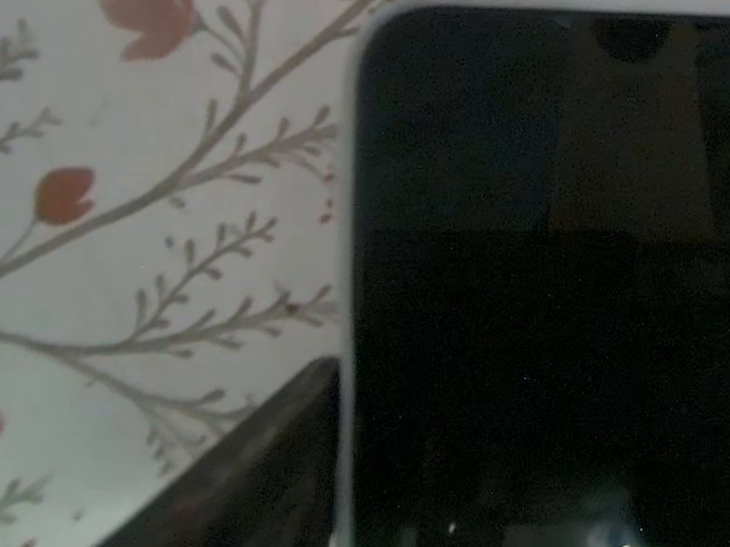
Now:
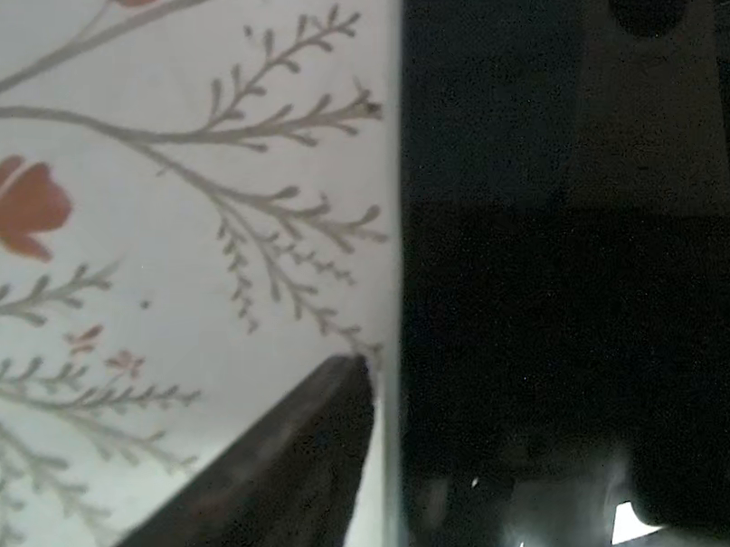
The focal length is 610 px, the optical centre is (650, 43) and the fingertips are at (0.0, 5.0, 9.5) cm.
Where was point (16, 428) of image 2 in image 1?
out of view
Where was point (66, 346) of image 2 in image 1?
out of view
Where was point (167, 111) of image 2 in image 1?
[94, 324]
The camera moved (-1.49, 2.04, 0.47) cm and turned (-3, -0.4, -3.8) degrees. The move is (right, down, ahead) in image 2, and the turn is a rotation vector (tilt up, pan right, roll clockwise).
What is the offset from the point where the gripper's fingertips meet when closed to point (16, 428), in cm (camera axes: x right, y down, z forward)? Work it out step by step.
Match in image 1: out of view, so can't triangulate
Estimated depth ~ 9.7 cm
Right of the camera ~ -10.1 cm
Down from the camera ~ 5.8 cm
Offset = (right, down, depth) - fingertips = (-10.1, 5.8, 9.7) - (0.0, 5.0, 9.5) = (-10.1, 0.8, 0.2) cm
Would closing now pinch that exact spot? no
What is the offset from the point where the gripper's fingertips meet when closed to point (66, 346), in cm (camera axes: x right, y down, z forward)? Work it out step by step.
Match in image 1: out of view, so can't triangulate
Estimated depth ~ 9.6 cm
Right of the camera ~ -9.2 cm
Down from the camera ~ 4.5 cm
Offset = (right, down, depth) - fingertips = (-9.2, 4.5, 9.6) - (0.0, 5.0, 9.5) = (-9.2, -0.5, 0.1) cm
Would closing now pinch that exact spot? no
